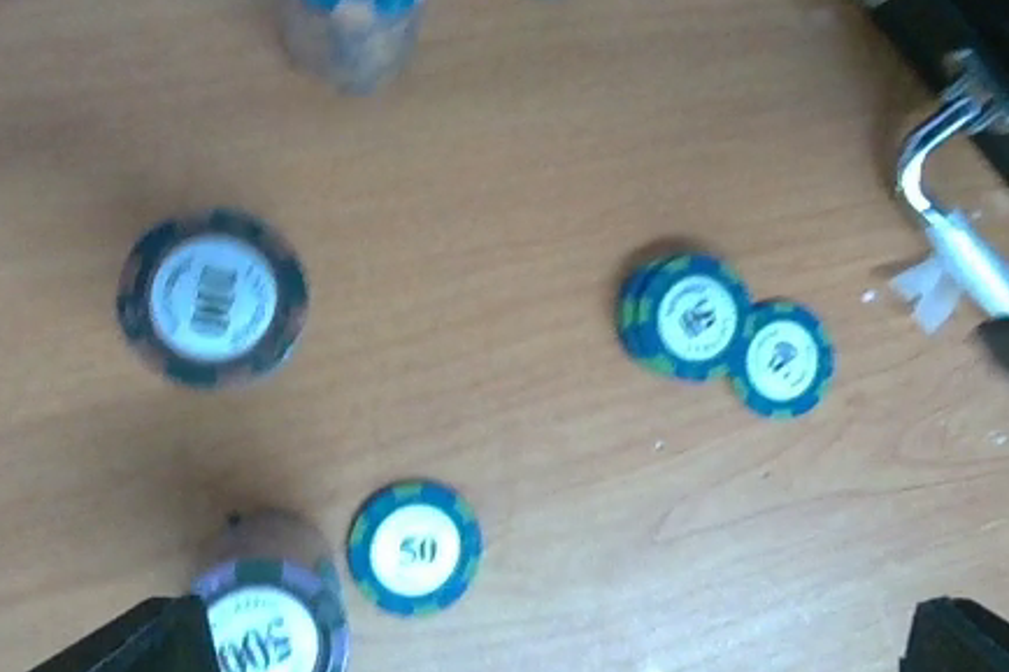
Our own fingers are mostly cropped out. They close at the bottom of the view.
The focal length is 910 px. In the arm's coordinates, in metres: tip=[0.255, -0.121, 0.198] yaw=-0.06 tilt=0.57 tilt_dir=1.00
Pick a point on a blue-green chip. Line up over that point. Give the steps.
Blue-green chip: at (414, 542)
Going straight down, the gripper lands at: (377, 476)
Error right in the image ≈ 0.010 m
Error up in the image ≈ -0.019 m
Image right, in the arm's axes = (cos(yaw), sin(yaw)) = (cos(-0.06), sin(-0.06)) = (0.998, -0.060)
Image up, in the arm's axes = (-sin(yaw), cos(yaw)) = (0.060, 0.998)
Move = error right * image right + error up * image up = 0.010 * (0.998, -0.060) + (-0.019) * (0.060, 0.998) = (0.009, -0.020) m
Target = tip + move = (0.255, -0.121) + (0.009, -0.020) = (0.264, -0.141) m
Length of the move = sqrt(0.009^2 + (-0.020)^2) = 0.022 m
Lined up before the move (within 0.02 m)? 0.022 >= 0.02, so no
